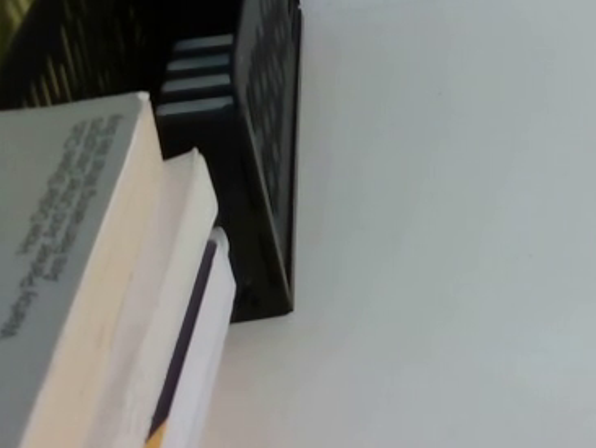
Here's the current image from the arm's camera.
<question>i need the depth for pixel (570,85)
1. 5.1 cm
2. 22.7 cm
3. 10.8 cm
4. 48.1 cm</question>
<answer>4</answer>
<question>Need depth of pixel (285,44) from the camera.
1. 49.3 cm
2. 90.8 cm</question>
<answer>1</answer>
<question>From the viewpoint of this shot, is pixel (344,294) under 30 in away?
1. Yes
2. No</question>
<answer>1</answer>
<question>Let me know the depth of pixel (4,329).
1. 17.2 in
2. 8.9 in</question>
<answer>2</answer>
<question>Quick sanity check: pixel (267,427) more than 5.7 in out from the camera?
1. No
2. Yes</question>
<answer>2</answer>
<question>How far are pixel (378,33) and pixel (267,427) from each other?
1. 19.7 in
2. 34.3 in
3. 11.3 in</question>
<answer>3</answer>
